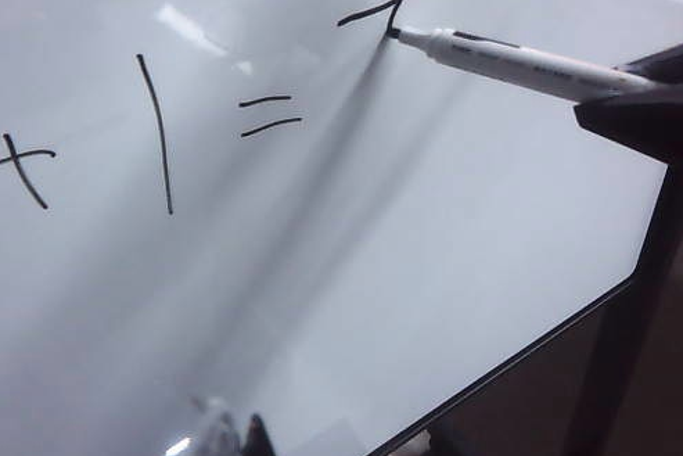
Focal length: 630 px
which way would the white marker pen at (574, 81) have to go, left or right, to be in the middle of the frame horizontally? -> Left
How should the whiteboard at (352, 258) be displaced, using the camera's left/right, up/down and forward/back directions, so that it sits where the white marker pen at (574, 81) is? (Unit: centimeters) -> Right: 7.5 centimetres, up: 8.0 centimetres, back: 10.9 centimetres
